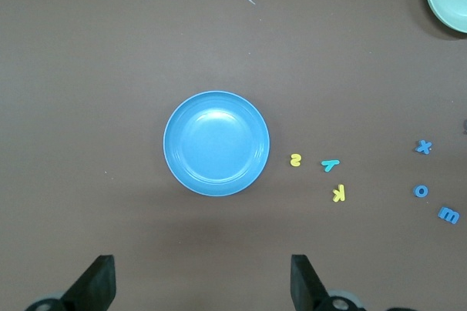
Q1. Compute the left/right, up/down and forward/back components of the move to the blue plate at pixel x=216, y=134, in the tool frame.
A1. Left 0.3 centimeters, up 5.4 centimeters, forward 41.4 centimeters

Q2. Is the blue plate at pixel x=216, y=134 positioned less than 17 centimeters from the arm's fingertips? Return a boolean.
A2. False

